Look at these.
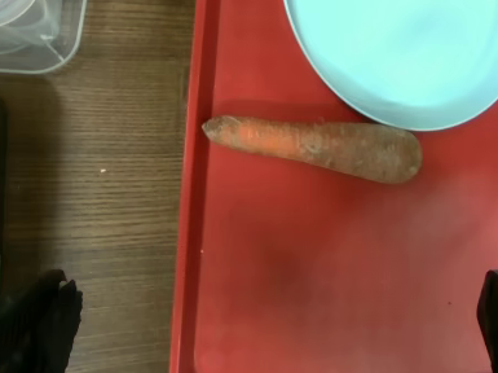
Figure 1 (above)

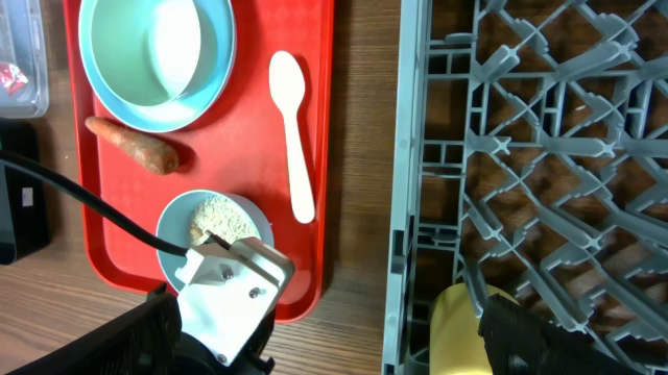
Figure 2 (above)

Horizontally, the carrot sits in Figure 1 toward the right.
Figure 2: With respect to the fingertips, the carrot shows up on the left side of the frame.
